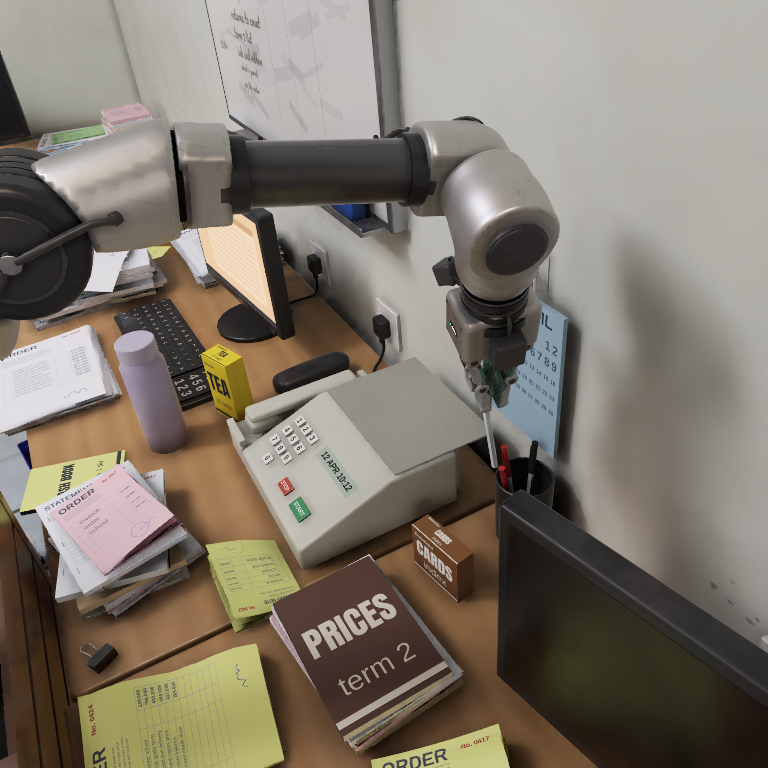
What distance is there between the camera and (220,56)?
1665 mm

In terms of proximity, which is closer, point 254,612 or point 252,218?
point 254,612

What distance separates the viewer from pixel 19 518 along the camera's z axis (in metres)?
2.20

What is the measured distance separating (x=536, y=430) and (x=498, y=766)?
1.378 ft

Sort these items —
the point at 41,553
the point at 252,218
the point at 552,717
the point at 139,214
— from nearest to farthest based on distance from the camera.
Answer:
1. the point at 139,214
2. the point at 552,717
3. the point at 252,218
4. the point at 41,553

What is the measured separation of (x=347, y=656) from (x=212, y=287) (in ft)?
3.68

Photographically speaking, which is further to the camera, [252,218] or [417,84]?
[252,218]

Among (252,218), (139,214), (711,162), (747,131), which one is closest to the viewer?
(139,214)

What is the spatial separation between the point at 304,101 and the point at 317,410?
0.58 m

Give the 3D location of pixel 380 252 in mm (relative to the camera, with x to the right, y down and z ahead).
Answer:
(-6, -242, 1288)

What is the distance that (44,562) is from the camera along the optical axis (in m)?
2.04

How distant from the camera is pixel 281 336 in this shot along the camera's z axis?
4.538 feet

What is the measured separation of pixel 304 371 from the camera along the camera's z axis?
1.32m

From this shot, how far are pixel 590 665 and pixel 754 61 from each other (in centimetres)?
51.6

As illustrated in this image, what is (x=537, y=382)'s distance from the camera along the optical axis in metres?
0.92

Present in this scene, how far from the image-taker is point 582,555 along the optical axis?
1.905 feet

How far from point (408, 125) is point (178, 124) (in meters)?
0.57

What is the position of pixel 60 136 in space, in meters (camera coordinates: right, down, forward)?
(-1.324, -1.013, 2.869)

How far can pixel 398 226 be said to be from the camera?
1137 mm

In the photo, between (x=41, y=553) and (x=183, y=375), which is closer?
(x=183, y=375)

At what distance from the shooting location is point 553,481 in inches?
37.03

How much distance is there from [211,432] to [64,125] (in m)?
2.35

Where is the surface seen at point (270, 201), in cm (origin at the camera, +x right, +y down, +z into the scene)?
(-9.2, -14.7, 56.6)
